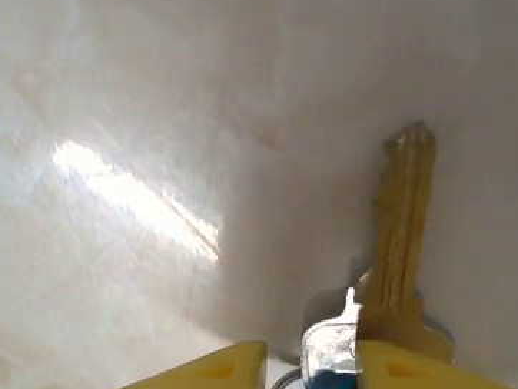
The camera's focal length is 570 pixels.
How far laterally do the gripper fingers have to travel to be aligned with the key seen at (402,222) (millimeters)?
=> 14 right
